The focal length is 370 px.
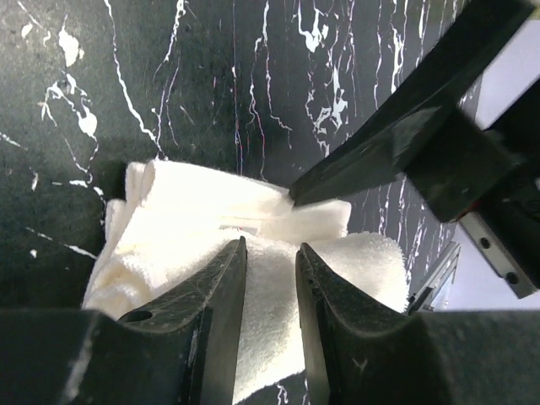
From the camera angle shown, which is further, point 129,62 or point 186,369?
point 129,62

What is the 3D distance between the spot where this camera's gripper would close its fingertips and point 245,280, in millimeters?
15

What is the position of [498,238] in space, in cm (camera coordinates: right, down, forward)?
(11.2, 1.8, 17.5)

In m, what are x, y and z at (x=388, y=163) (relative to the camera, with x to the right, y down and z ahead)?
(0.059, -0.019, 0.180)

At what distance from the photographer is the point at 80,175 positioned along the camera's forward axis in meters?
0.12

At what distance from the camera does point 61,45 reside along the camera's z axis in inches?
4.12

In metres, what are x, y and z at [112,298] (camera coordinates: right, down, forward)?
(-0.051, 0.031, 0.119)

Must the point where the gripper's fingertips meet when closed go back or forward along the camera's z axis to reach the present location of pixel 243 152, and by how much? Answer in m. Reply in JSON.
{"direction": "forward", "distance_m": 0.026}

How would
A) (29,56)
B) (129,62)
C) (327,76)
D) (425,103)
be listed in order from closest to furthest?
(29,56), (129,62), (425,103), (327,76)

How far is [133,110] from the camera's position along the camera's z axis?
0.13 meters

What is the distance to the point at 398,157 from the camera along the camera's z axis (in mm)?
181

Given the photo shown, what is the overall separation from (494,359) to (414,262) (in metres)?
0.49

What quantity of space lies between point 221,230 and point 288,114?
82 millimetres

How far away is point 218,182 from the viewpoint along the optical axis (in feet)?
0.46

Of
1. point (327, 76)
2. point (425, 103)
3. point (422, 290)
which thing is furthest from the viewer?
point (422, 290)

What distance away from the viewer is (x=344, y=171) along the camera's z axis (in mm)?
164

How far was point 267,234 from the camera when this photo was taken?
0.17 meters

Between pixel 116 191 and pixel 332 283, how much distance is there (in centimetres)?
8.0

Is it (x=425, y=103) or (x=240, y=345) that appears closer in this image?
(x=240, y=345)

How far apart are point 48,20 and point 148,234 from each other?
69 millimetres

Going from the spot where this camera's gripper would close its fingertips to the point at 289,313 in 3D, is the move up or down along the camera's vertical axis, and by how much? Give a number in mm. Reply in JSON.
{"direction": "down", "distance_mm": 24}

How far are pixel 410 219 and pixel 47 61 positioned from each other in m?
0.40

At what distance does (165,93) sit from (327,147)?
12.9 centimetres

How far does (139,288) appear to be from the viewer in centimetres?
11.8

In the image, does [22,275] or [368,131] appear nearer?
[22,275]

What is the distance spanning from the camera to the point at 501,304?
2.355 ft

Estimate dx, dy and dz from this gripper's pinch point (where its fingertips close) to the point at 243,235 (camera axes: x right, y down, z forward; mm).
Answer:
(-11, -6, 5)
